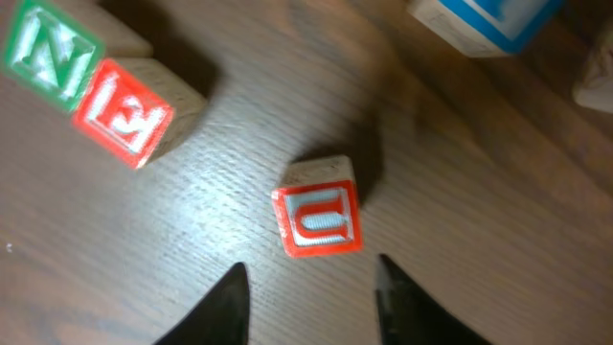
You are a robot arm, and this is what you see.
The surface at x=93, y=286 sits 0.18 m from the camera.
In camera coordinates, the surface at x=563, y=16 has a depth of 0.11 m.
The distance from the surface at x=430, y=45 to the surface at x=440, y=293 is 0.12 m.
The range from the camera to the surface at x=178, y=127 is 0.12 m.
